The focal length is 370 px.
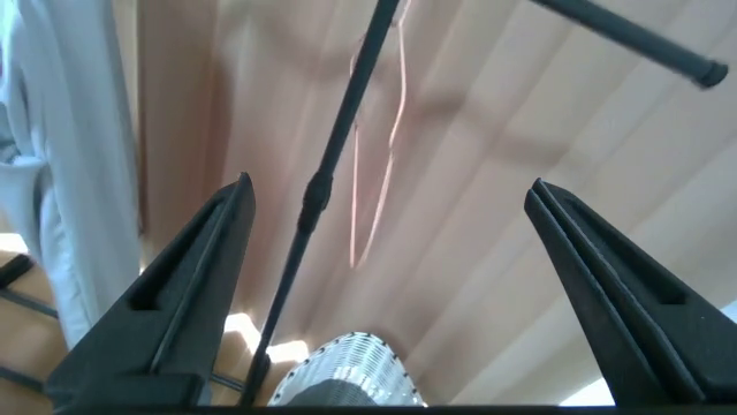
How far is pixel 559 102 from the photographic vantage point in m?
0.62

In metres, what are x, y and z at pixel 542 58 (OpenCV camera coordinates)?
(0.278, -0.242, 0.590)

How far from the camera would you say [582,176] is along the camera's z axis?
0.69 meters

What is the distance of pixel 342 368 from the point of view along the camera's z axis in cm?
82.3

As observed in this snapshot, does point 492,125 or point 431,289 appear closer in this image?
point 492,125

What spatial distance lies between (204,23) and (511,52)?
0.55 m

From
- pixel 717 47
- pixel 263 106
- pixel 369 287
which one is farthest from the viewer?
pixel 369 287

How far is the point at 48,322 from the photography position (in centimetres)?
105.0

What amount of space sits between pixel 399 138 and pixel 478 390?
821 millimetres

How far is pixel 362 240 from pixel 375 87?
36.2cm

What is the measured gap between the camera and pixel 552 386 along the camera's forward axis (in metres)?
1.04

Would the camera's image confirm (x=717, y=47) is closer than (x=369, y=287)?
Yes

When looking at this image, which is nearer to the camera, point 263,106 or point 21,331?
point 263,106

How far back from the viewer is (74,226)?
0.42 meters

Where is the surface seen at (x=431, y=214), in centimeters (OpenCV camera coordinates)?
(13.7, 0.8, 80.5)

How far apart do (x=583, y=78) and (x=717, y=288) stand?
530mm

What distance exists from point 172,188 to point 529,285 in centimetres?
87.5

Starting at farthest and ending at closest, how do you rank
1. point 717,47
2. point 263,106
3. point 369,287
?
1. point 369,287
2. point 263,106
3. point 717,47

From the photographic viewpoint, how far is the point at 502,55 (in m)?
0.60

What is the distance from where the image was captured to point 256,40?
66.9 cm

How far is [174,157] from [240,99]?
0.824ft

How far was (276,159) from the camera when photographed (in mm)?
826

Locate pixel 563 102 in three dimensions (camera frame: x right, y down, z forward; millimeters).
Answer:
(326, -182, 621)
